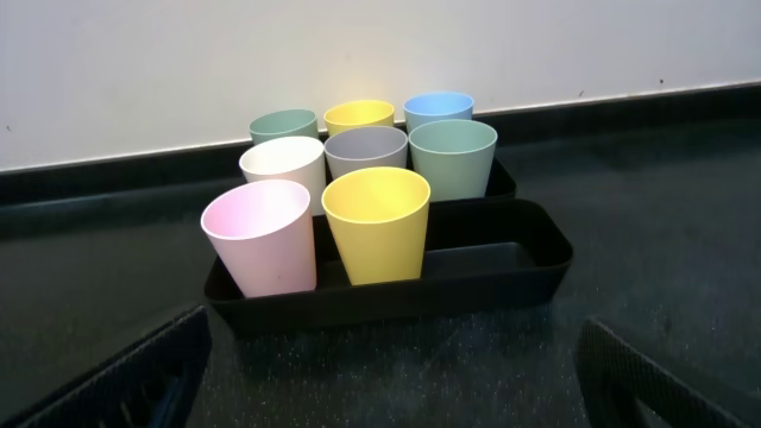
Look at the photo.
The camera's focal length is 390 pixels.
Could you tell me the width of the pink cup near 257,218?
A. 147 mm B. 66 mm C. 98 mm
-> B
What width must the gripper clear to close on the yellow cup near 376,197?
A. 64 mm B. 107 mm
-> A
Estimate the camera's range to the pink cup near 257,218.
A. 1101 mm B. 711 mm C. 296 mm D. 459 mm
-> C
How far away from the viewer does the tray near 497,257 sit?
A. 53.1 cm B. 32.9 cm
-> B
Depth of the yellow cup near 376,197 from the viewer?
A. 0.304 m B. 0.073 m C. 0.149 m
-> A
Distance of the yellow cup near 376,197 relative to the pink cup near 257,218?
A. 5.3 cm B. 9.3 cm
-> B
